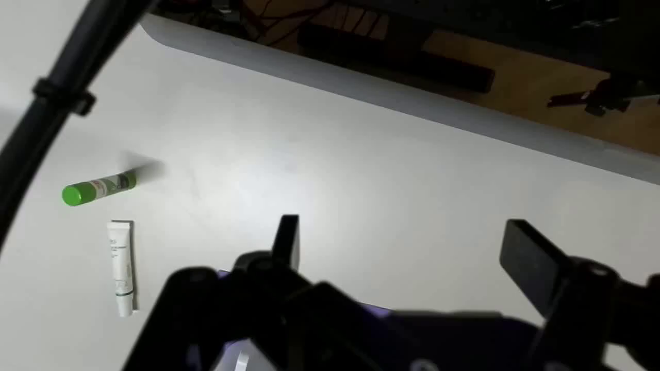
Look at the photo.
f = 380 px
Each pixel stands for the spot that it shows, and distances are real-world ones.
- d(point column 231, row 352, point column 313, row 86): 38.9 cm
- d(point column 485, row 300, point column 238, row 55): 47.5 cm
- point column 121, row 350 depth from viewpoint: 59.6 cm
